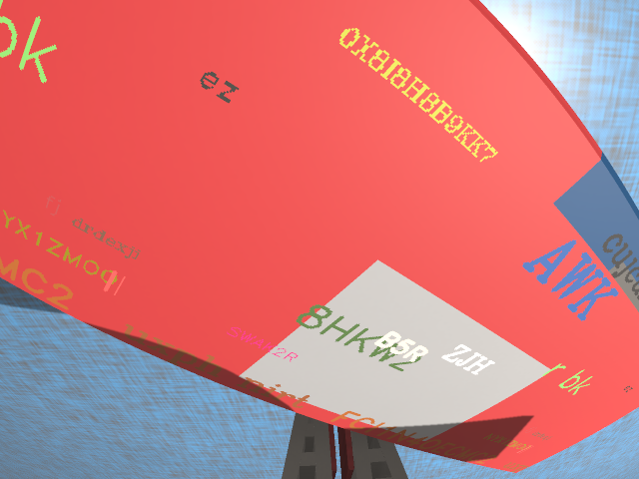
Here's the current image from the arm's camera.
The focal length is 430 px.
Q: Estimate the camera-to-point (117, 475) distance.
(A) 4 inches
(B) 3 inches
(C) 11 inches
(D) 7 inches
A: C
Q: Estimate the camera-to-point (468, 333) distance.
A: 2 inches
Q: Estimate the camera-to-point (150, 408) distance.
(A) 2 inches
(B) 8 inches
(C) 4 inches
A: B
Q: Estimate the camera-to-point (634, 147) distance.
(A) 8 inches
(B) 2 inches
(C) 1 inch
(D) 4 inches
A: D
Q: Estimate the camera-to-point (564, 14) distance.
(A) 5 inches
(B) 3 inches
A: B
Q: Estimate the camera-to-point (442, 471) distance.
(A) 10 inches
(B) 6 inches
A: A
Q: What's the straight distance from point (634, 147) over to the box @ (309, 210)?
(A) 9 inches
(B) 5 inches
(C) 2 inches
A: B
